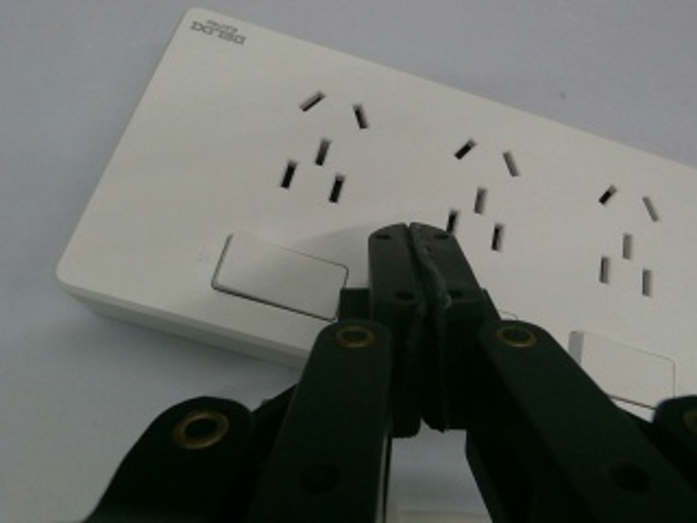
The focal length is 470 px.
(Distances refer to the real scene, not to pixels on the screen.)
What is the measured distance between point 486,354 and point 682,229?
10.2cm

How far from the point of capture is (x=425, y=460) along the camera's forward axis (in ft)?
0.42

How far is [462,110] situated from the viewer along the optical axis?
135mm

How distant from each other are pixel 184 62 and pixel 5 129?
0.06 metres

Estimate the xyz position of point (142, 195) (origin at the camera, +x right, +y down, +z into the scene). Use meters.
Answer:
(-0.049, -0.016, 0.116)

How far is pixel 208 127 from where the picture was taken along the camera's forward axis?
0.407 feet

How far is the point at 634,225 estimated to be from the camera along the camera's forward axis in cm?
13.0

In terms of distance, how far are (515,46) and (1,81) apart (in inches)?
6.84

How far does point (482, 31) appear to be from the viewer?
17.8cm

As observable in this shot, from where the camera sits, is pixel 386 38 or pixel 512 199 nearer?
pixel 512 199

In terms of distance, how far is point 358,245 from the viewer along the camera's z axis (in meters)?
0.12

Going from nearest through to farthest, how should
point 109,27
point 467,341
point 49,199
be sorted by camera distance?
1. point 467,341
2. point 49,199
3. point 109,27

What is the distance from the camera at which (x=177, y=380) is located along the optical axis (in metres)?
0.13

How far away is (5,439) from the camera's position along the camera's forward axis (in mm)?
118

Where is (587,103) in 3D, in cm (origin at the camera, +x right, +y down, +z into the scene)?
(9.1, -6.0, 17.4)

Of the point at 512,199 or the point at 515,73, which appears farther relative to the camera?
the point at 515,73

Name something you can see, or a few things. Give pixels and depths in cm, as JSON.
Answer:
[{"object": "strip", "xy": [523, 205], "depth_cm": 12.7}, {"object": "switch", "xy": [279, 275], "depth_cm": 11.2}]

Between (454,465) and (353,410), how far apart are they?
84 mm
